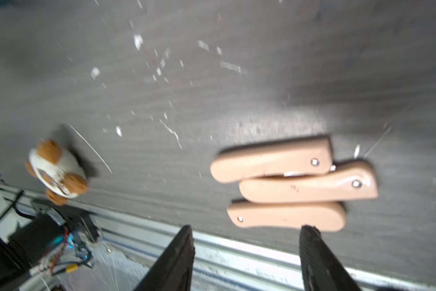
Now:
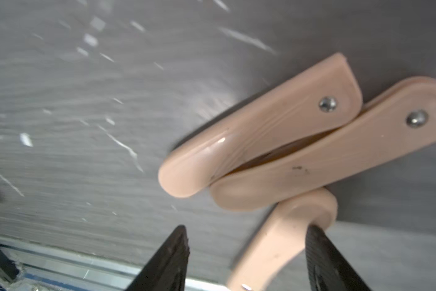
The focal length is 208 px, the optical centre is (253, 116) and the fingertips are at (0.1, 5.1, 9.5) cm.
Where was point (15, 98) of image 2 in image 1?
[116, 105]
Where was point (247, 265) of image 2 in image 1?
[247, 211]
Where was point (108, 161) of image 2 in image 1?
[163, 143]
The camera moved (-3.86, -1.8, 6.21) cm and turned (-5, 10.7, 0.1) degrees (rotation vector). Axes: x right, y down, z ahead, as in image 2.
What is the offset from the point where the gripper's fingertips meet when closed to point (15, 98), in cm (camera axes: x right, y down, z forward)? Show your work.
Same point in image 1: (116, 105)
Lens distortion: small
Corrected for the turn = (116, 105) rotated by (5, -10.7, -0.1) degrees = (50, 84)
Shift in x = 50 − 15 = 35 px
Pixels from centre = 50 − 253 = -203 px
Depth = (focal length × move right − pixels from centre × move ahead) ÷ shift = (208 × (-3.86) − (-203) × 6.21) ÷ 35 = (-802.88 − (-1260.63)) ÷ 35 = 457.75 ÷ 35 = 13.1 cm
Right of the camera = (x − centre x) × depth ÷ focal length = (15 − 253) × 13.1 ÷ 208 = -15.0 cm
Down from the camera = (y − centre y) × depth ÷ focal length = (98 − 116) × 13.1 ÷ 208 = -1.1 cm
Offset = (right, down, depth) − fingertips = (-15.0, -1.1, 13.1) − (0.1, 5.1, 9.5) = (-15.1, -6.2, 3.6) cm
Is that point where the fingertips would close? no
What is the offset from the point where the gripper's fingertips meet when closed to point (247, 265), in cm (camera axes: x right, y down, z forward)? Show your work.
Same point in image 1: (247, 211)
Lens distortion: small
Corrected for the turn = (247, 211) rotated by (5, -10.7, -0.1) degrees = (208, 192)
Shift in y = 192 − 265 = -73 px
Pixels from centre = 192 − 116 = 76 px
Depth = (focal length × move down − pixels from centre × move ahead) ÷ shift = (208 × (-1.8) − 76 × 6.21) ÷ (-73) = (-374.4 − 471.96) ÷ (-73) = -846.36 ÷ (-73) = 11.6 cm
Right of the camera ≈ -0.3 cm
Down from the camera ≈ 7.8 cm
Offset = (right, down, depth) − fingertips = (-0.3, 7.8, 11.6) − (0.1, 5.1, 9.5) = (-0.4, 2.7, 2.1) cm
Is that point where the fingertips would close? no
